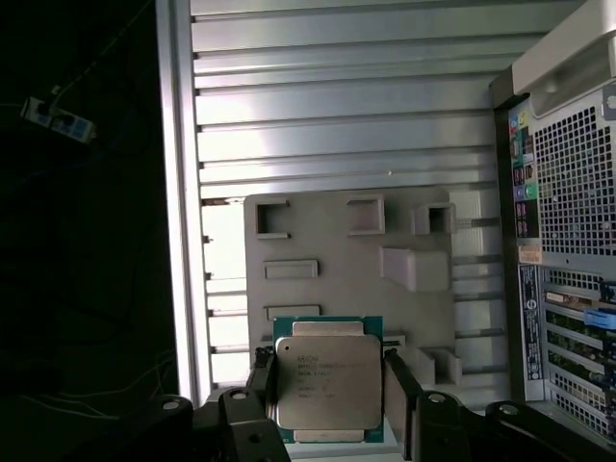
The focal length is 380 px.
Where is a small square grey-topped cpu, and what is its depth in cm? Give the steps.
Position in the image: (330, 385)
Edges: (279, 383), (381, 382)
Size in pixels = √((381 - 279)² + (383 - 382)²) = 102 px
Actual size ≈ 4.0 cm
Distance = focal length × actual size / size in pixels = 380 × 4.0 / 102 = 14.9 cm
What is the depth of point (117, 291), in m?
1.240
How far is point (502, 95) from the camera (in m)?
0.370
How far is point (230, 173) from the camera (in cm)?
40.8
